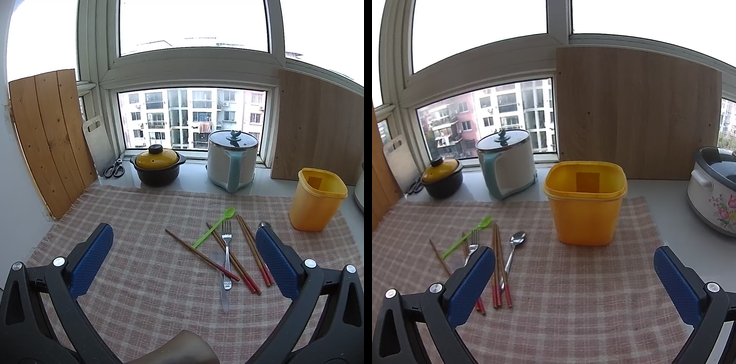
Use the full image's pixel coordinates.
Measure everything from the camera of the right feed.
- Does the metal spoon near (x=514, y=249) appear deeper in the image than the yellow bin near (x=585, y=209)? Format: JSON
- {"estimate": true}
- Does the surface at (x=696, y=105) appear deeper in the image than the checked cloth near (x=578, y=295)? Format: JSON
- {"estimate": true}
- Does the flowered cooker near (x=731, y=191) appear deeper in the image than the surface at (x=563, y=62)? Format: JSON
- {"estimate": false}
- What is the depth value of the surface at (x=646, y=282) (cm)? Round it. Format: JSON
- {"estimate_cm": 27}
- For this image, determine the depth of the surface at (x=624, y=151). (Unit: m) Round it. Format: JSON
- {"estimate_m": 0.54}
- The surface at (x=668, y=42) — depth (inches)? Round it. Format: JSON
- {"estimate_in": 17}
